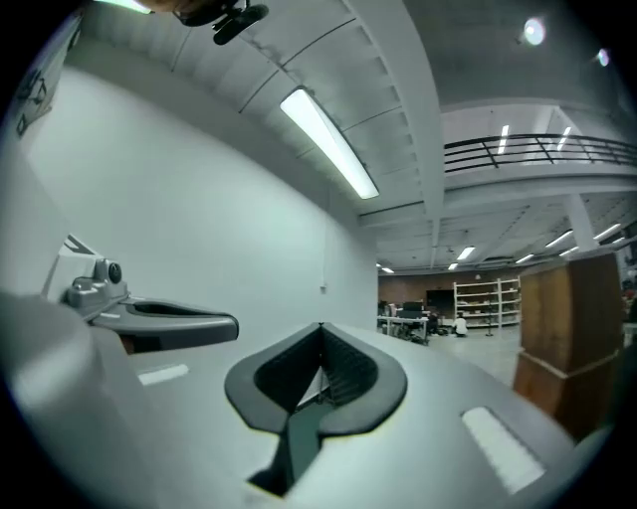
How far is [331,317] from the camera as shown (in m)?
1.660

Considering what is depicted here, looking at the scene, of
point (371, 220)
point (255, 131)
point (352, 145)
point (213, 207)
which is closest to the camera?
point (213, 207)

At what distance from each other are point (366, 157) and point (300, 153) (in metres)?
0.726

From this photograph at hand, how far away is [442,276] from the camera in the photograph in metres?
3.905

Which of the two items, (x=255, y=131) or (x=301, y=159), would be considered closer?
(x=255, y=131)

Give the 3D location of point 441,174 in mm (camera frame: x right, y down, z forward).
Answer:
(1258, -802, 1225)

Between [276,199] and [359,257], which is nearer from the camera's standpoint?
[276,199]

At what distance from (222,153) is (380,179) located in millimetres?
1750

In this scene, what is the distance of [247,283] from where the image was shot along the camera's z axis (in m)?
0.932

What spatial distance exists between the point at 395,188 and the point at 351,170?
3.605ft

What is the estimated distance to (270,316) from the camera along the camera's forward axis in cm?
103.3

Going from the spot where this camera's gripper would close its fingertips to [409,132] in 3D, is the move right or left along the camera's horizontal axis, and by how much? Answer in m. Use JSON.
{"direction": "right", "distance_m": 0.831}

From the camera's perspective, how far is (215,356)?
667mm

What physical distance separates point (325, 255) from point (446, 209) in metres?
2.010

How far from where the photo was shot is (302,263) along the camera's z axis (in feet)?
4.523

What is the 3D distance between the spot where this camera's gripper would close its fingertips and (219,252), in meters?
0.929

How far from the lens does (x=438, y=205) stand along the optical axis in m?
1.744

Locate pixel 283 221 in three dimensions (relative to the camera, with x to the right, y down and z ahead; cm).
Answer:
(-32.9, -25.3, 124.8)

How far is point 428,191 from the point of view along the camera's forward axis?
1529 mm

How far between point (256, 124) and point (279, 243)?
1115 millimetres

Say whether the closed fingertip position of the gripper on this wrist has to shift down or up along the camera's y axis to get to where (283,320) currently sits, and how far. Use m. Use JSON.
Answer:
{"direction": "down", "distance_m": 0.512}

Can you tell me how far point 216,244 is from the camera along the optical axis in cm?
79.6

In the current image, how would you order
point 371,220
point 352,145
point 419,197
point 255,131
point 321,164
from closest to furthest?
point 255,131 → point 352,145 → point 321,164 → point 419,197 → point 371,220

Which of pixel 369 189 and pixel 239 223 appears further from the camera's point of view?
pixel 369 189

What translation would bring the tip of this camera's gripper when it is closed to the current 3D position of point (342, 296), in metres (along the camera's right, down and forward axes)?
(0.286, 0.551, 1.792)

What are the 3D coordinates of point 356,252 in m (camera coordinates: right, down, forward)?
(0.574, 0.022, 2.396)

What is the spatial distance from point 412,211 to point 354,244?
1113 millimetres
